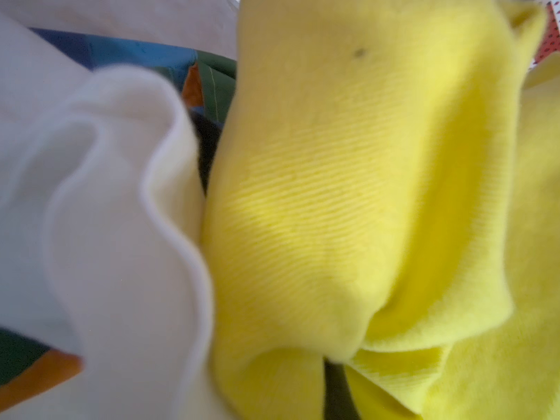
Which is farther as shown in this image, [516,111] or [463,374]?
[463,374]

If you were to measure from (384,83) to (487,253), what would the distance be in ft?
0.162

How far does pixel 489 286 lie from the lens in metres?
0.062

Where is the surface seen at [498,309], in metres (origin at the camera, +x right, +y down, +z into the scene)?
(0.063, 0.027, 0.064)

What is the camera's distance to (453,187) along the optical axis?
61 millimetres

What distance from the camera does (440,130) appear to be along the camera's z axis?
0.057 m

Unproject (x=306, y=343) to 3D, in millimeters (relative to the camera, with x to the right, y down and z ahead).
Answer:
(7, 33, 63)

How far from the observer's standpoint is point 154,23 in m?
0.171

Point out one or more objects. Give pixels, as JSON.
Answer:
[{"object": "white cloth", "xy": [117, 225]}, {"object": "yellow garment", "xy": [353, 200]}, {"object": "striped cloth", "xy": [214, 90]}]

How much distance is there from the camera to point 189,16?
7.46 inches

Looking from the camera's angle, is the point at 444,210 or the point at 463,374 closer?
the point at 444,210

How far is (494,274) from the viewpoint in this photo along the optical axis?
2.40 inches

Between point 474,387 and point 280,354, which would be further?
point 474,387

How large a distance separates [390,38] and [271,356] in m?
0.076

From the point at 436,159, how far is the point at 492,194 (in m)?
0.016

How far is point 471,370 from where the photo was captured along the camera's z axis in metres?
0.084

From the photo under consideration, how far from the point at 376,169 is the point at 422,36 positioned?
2.9 centimetres

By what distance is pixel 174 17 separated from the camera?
0.181m
